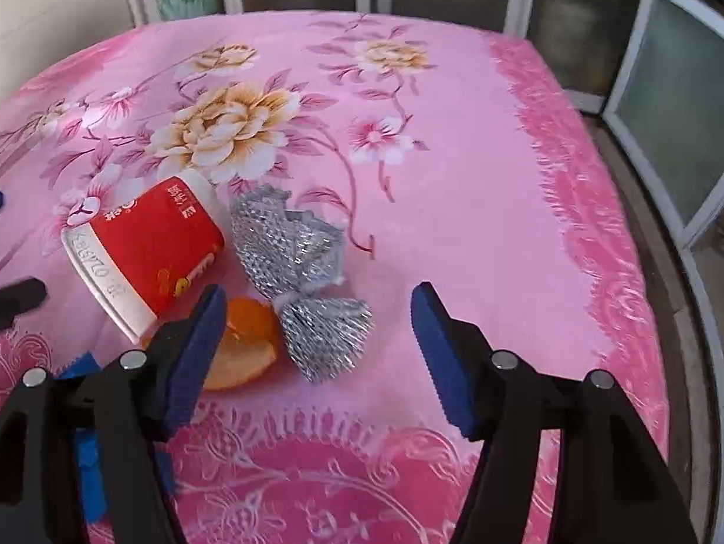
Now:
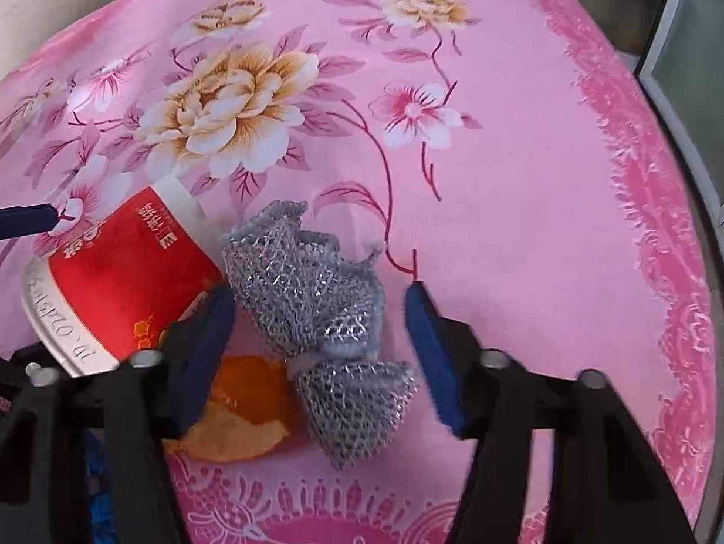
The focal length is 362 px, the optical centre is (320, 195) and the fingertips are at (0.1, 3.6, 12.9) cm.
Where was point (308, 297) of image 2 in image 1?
[292, 250]
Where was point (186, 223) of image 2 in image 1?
[203, 200]
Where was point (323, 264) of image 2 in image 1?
[304, 225]
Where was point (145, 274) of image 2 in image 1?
[168, 235]
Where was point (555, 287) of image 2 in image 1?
[488, 264]
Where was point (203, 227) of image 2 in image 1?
[215, 205]
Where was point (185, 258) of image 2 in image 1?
[200, 226]
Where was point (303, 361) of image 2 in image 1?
[287, 297]
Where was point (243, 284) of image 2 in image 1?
[243, 243]
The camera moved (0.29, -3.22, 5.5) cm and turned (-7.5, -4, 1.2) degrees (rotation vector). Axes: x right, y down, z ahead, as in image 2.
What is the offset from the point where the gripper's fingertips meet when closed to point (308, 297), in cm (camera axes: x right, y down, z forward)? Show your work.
In image 1: (292, 250)
Lens distortion: small
Without the rotation = (292, 250) rotated by (7.5, 4, -1.2) degrees = (318, 202)
Parallax in y = 202 - 297 = -95 px
Pixels from centre = 202 - 195 = 7 px
Depth = (focal length * move down - pixels from centre * move ahead) / parallax = (362 * (-3.22) - 7 * 5.5) / (-95) = (-1165.64 - 38.5) / (-95) = -1204.14 / (-95) = 12.7 cm
Right of the camera = (x - centre x) * depth / focal length = (308 - 320) * 12.7 / 362 = -0.4 cm
Down from the camera = (y - centre y) * depth / focal length = (297 - 195) * 12.7 / 362 = 3.6 cm
From the fingertips = (right, down, depth) - fingertips = (-0.4, 3.6, 12.7) - (0.1, 3.6, 12.9) = (-0.5, 0.0, -0.2) cm
Between the fingers? yes
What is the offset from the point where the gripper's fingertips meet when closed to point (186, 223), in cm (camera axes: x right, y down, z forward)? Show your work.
In image 1: (203, 200)
Lens distortion: small
Without the rotation = (203, 200) rotated by (7.5, 4, -1.2) degrees = (229, 155)
Parallax in y = 155 - 223 = -68 px
Pixels from centre = 155 - 195 = -40 px
Depth = (focal length * move down - pixels from centre * move ahead) / parallax = (362 * (-3.22) - (-40) * 5.5) / (-68) = (-1165.64 - (-220)) / (-68) = -945.64 / (-68) = 13.9 cm
Right of the camera ~ -5.5 cm
Down from the camera ~ 1.1 cm
From the fingertips = (right, down, depth) - fingertips = (-5.5, 1.1, 13.9) - (0.1, 3.6, 12.9) = (-5.6, -2.5, 1.0) cm
Between the fingers? no
